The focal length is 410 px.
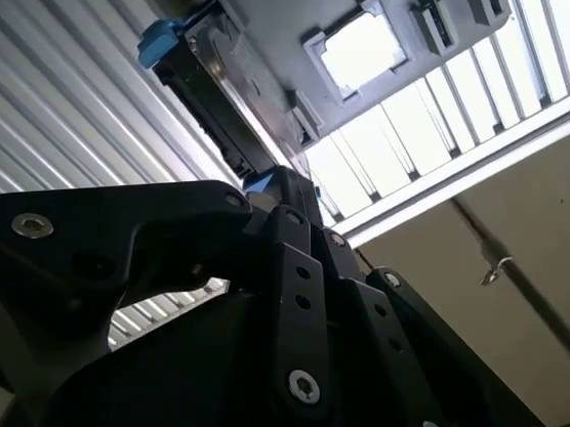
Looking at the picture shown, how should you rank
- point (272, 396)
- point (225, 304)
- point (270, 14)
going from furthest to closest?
point (270, 14), point (225, 304), point (272, 396)

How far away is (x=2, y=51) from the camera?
11.27 inches

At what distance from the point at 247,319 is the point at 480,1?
0.28 metres

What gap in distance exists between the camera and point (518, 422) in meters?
0.08

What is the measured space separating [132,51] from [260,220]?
238mm

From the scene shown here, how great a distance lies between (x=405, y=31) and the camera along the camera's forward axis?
0.28 meters

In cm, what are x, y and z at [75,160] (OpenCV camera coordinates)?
(-17.8, -4.5, 33.8)

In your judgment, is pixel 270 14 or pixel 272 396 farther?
pixel 270 14

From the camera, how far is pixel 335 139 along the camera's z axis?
339mm

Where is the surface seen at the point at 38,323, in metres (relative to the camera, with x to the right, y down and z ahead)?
(-0.041, 0.018, 0.066)

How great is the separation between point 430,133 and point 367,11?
0.386ft

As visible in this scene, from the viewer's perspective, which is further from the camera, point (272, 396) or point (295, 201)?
point (295, 201)

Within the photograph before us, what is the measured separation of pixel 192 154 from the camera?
0.34 metres

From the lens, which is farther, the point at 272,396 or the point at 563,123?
the point at 563,123

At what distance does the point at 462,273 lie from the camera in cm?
49.4

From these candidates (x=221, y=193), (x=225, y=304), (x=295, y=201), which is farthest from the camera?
(x=295, y=201)

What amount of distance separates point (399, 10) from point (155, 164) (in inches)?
8.80

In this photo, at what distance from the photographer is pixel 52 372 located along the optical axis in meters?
0.06

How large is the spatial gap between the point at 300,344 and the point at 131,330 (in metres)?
0.43

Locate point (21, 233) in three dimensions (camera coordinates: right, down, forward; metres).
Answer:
(-0.045, 0.004, 0.068)

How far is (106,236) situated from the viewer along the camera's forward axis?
0.254 feet

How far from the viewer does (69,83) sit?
0.30m

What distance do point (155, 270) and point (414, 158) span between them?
0.30 metres
